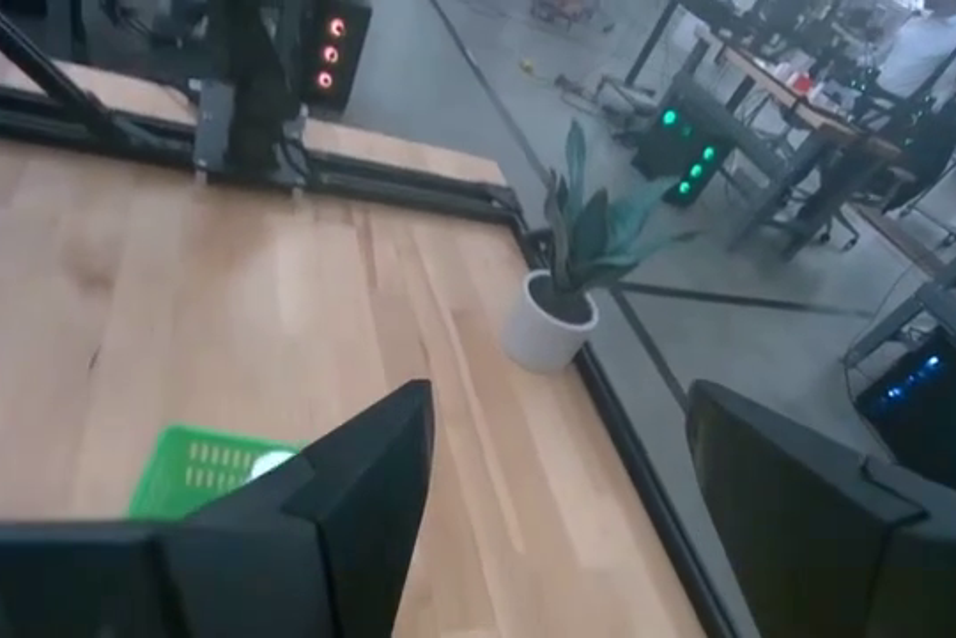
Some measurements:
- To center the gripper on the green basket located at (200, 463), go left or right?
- left
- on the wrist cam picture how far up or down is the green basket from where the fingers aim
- 0.189 m down
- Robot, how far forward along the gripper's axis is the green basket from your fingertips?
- 0.256 m
